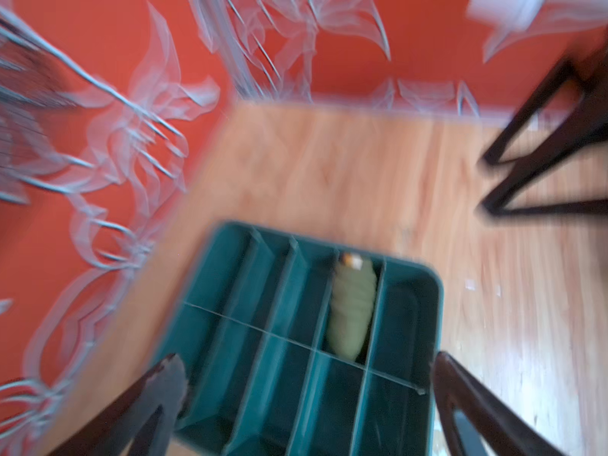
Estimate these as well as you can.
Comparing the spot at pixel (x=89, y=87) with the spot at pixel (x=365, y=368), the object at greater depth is the spot at pixel (x=89, y=87).
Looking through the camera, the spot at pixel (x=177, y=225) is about 20 inches away.
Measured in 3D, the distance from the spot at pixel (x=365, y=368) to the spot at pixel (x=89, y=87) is 20 inches.
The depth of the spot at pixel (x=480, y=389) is 3 inches.
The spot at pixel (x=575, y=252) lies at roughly 13 inches from the camera.
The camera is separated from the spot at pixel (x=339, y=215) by 17 inches.
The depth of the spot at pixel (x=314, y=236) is 17 inches.
